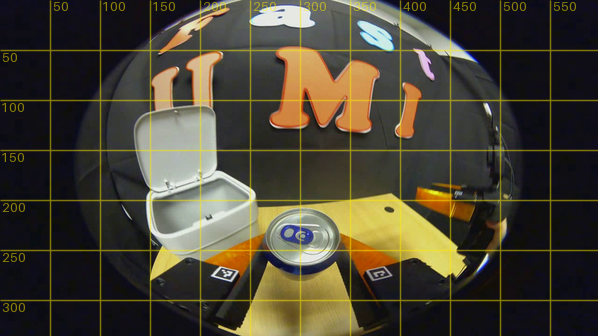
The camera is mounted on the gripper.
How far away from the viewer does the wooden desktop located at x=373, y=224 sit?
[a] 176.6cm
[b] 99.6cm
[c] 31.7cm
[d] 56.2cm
d
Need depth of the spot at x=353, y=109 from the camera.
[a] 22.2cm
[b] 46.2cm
b
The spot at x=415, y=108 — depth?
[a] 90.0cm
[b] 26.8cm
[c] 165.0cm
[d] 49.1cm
d
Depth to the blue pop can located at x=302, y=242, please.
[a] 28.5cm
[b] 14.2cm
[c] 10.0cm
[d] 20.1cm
c
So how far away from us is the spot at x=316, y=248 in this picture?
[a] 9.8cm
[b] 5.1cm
a
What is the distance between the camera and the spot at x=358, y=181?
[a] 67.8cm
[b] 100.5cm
a
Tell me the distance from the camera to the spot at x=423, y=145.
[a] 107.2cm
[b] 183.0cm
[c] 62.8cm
c
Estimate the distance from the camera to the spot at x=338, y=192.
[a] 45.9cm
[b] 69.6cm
b
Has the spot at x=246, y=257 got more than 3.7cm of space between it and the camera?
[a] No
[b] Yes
b
